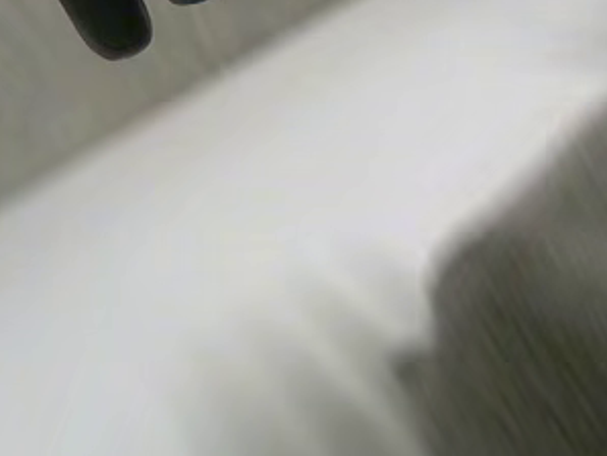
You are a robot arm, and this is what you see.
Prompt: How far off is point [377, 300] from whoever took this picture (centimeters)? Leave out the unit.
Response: 36.6

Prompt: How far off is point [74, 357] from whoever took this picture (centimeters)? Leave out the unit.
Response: 44.1

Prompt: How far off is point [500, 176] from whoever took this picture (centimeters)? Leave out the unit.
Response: 40.1

